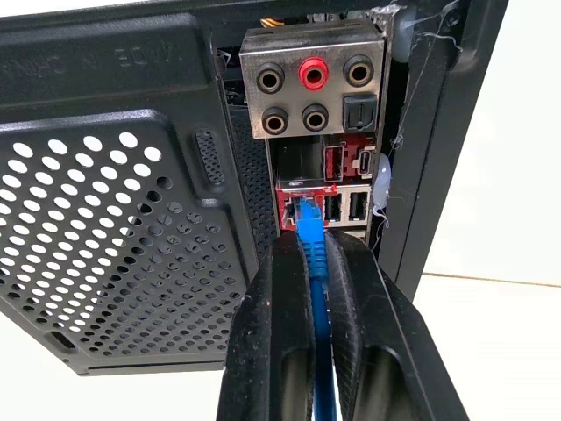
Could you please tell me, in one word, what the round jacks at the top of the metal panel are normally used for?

Audio

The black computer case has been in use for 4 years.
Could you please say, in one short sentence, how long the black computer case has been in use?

The black computer case has been in use for 4 years.

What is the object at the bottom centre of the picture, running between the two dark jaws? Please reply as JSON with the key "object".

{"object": "blue cable"}

The point at (181, 36) nearer to the lens than the point at (221, 204)? (yes/no)

yes

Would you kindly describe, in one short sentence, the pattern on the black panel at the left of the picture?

The panel has rows of small holes punched through it.

How far apart, point to point, are the black computer tower at (115, 228) and the port at (294, 210)?

2.5 in

